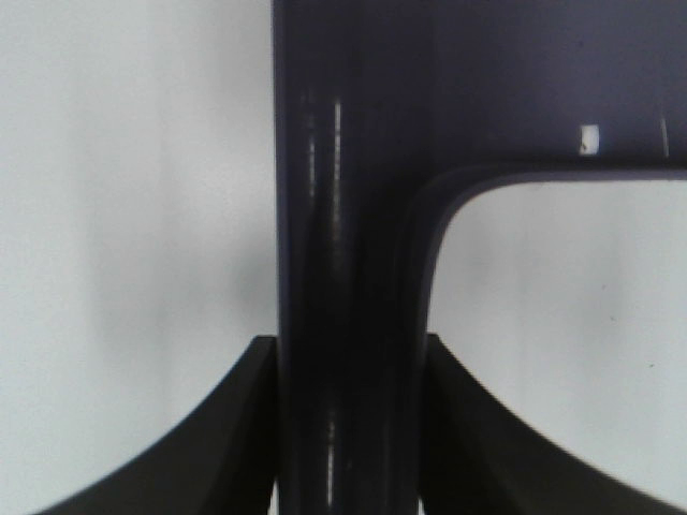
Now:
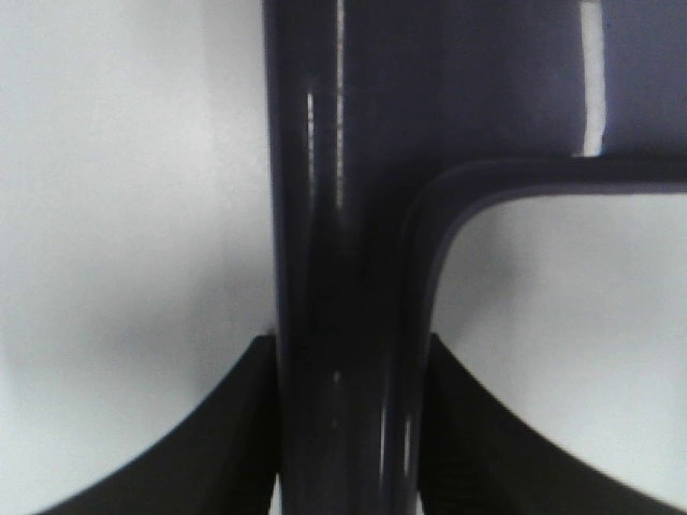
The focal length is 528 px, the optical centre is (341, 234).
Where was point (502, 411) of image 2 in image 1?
on the gripper
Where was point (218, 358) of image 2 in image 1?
[246, 332]
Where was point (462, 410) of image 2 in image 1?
on the gripper
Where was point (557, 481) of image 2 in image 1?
on the gripper
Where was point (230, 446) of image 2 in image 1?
on the gripper
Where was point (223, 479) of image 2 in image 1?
on the gripper
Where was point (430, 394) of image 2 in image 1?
on the gripper
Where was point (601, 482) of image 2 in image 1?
on the gripper
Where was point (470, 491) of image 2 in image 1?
on the gripper
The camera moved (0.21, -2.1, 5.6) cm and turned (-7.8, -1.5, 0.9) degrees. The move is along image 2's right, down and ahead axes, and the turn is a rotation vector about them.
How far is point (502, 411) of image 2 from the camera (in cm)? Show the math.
Same point in image 1: it moves with the camera, so can't triangulate
Depth ≈ 8.6 cm
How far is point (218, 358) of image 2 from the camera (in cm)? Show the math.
Same point in image 1: (246, 332)
Lens distortion: small
Without the rotation = (246, 332) rotated by (7.8, 1.5, -0.9) degrees = (263, 260)
Parallax in y = 260 - 358 = -98 px
Pixels from centre = 260 - 234 = 26 px
Depth = (focal length × move down - pixels from centre × move ahead) / parallax = (528 × (-2.1) - 26 × 5.6) / (-98) = (-1108.8 - 145.6) / (-98) = -1254.4 / (-98) = 12.8 cm
